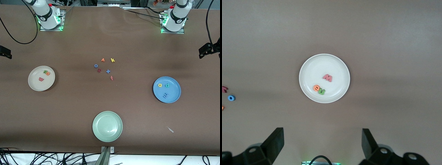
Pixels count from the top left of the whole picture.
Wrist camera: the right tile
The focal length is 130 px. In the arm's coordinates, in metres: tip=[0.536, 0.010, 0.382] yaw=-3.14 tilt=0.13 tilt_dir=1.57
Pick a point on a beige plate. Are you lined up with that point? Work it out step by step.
Beige plate: at (310, 70)
Where the gripper would land: (329, 75)
Offset right in the image ~ -0.073 m
Offset up in the image ~ 0.018 m
Image right, in the arm's axes = (cos(yaw), sin(yaw)) = (cos(-3.14), sin(-3.14)) = (-1.000, -0.002)
Image up, in the arm's axes = (-sin(yaw), cos(yaw)) = (0.002, -1.000)
Move = offset right * image right + offset up * image up = -0.073 * (-1.000, -0.002) + 0.018 * (0.002, -1.000) = (0.073, -0.018) m
Target = tip + move = (0.536, 0.010) + (0.073, -0.018) = (0.609, -0.008) m
Length of the move = sqrt(0.073**2 + (-0.018)**2) = 0.075 m
Lined up (within 0.02 m)? 0.075 >= 0.02, so no
